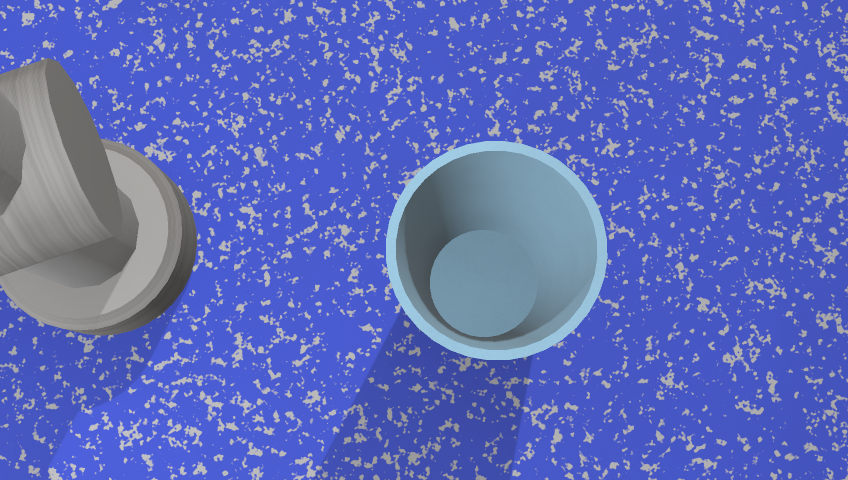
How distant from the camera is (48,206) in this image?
309 mm

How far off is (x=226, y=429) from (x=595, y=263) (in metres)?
0.164

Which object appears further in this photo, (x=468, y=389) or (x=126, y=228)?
(x=468, y=389)

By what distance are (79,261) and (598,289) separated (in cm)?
16.2

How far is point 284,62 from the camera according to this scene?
18.20 inches

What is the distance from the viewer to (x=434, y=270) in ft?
1.463

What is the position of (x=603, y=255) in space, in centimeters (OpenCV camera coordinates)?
(5.3, 0.5, 35.5)

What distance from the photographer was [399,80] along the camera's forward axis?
46.1 centimetres

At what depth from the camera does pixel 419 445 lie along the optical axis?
44.0 centimetres

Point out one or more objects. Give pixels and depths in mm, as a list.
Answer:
- cup (496, 250): 447 mm

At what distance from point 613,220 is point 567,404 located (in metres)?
0.071

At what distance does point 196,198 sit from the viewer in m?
0.455

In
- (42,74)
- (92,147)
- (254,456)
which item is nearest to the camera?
(42,74)

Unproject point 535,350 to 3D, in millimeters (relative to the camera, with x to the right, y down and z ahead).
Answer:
(33, 32, 351)

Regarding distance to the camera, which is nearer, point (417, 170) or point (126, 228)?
point (126, 228)

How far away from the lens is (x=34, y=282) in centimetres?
41.5

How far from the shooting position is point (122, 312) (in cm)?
41.5
